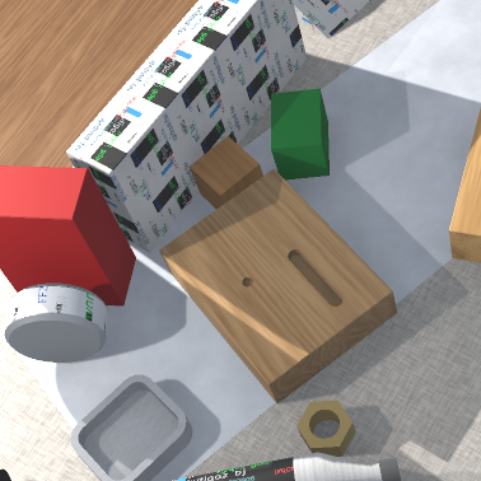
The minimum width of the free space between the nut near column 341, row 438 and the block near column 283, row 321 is 2.5 centimeters.
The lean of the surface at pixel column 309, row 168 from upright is 0°.
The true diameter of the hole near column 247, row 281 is 0.9 centimeters.
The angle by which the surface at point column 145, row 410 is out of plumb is 90°.
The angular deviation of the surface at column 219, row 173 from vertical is 90°.
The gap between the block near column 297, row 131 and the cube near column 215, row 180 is 1.6 centimeters.
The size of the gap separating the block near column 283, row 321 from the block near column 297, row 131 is 1.2 centimeters.
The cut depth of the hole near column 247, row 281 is 0.5 centimeters.
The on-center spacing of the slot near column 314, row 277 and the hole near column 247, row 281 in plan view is 5.7 centimeters.
